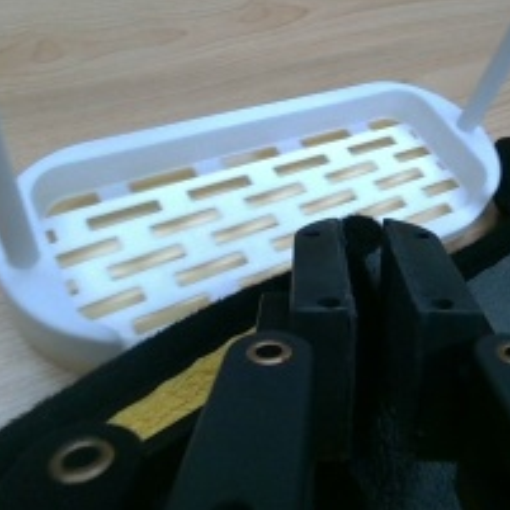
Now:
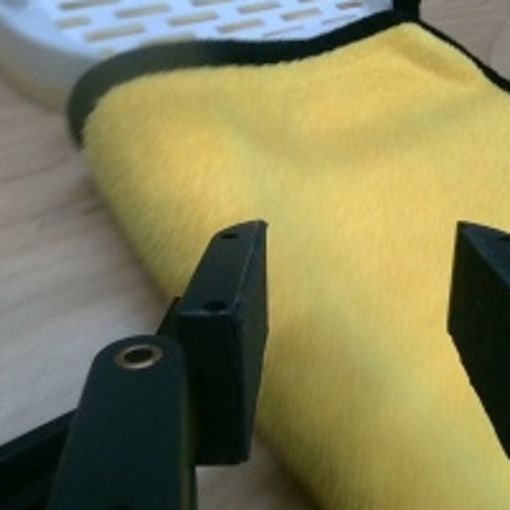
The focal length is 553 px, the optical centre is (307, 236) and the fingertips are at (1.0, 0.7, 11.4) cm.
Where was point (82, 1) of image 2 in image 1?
[115, 213]
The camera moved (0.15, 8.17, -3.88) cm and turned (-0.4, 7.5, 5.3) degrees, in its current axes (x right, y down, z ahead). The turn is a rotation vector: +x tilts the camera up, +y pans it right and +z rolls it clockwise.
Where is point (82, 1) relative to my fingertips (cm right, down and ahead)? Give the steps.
Same point in image 1: (115, 213)
Lens distortion: small
With the camera's turn undone = (115, 213) rotated by (0.4, -7.5, -5.3) degrees = (28, 230)
Disparity in y = 230 - 1 = 229 px
Pixels from centre = 230 - 236 = -6 px
Depth = (focal length * move down - pixels from centre * move ahead) / disparity = (553 * 8.17 - (-6) * (-3.88)) / 229 = (4518.01 - 23.28) / 229 = 4494.73 / 229 = 19.6 cm
Right of the camera ≈ -8.1 cm
Down from the camera ≈ -8.5 cm
Offset = (right, down, depth) - fingertips = (-8.1, -8.5, 19.6) - (1.0, 0.7, 11.4) = (-9.1, -9.2, 8.2) cm
Between the fingers? no
